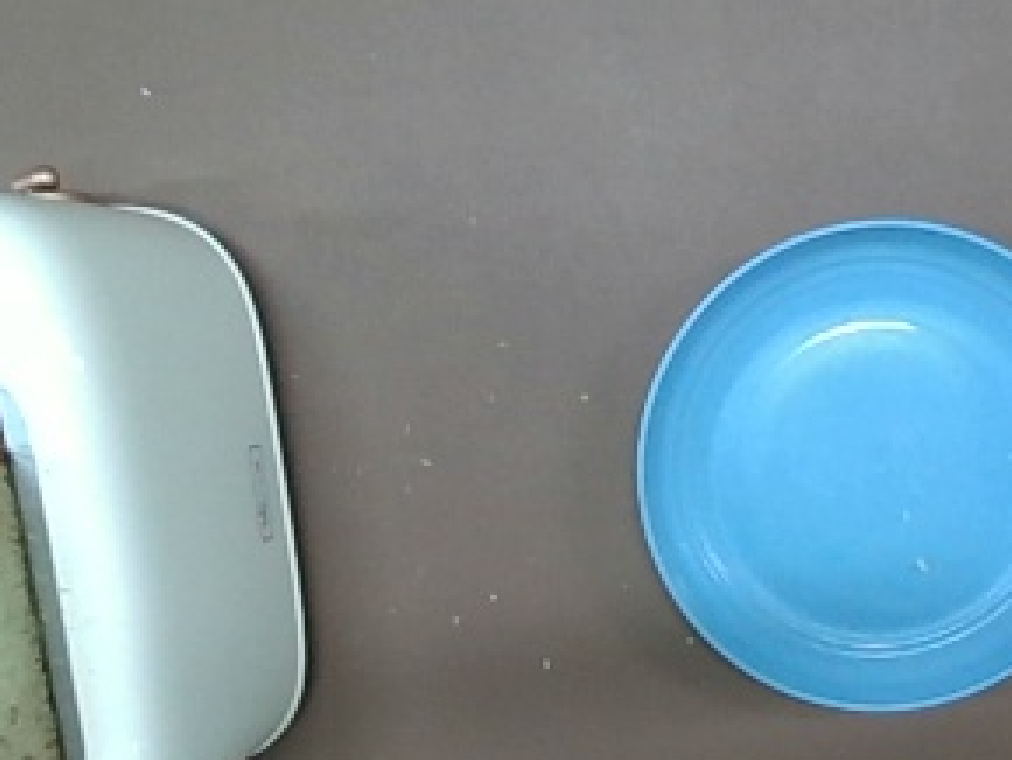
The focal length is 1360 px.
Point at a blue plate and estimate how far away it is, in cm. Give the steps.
Position in the image: (884, 439)
Edges: (884, 222), (884, 709)
Size in pixels = 709 - 222 = 487 px
Physical size ≈ 19.8 cm
Distance from the camera = focal length × physical size / size in pixels = 1360 × 19.8 / 487 = 55.3 cm
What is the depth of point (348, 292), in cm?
55.9
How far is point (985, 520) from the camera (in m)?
0.565
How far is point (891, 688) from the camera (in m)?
0.567
